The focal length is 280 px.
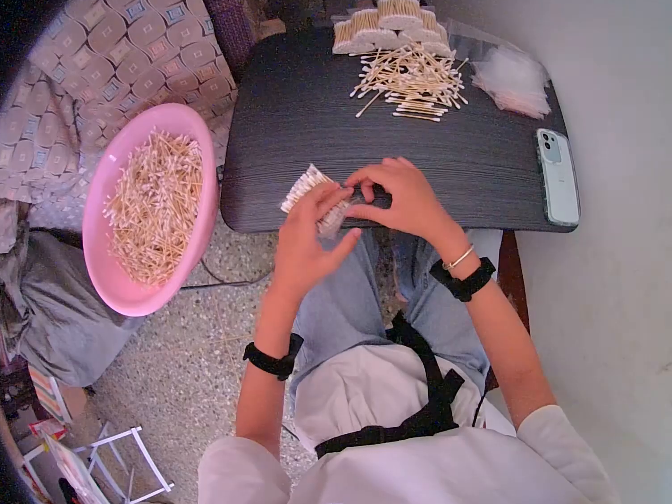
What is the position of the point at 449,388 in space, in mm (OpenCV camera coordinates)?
(163, 203, 342)

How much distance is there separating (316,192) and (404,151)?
14.1 cm

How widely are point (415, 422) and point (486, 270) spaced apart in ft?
0.743

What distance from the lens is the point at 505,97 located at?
1.104ft

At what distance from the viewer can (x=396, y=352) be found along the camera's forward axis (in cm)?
39.0

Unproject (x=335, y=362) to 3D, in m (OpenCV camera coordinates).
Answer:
(-0.005, 0.169, 0.402)

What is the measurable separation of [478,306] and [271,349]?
0.260 meters

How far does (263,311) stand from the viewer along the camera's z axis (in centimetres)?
31.5

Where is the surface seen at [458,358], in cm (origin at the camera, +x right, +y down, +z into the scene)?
(19.3, 17.1, 38.3)

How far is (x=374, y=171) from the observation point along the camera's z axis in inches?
12.44

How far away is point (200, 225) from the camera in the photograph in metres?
0.337

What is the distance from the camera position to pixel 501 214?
1.087 feet

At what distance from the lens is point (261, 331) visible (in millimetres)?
318

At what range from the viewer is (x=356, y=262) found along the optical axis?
41.9cm

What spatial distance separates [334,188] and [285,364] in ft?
0.754

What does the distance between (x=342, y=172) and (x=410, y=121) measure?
0.129 metres

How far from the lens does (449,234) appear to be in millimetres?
306
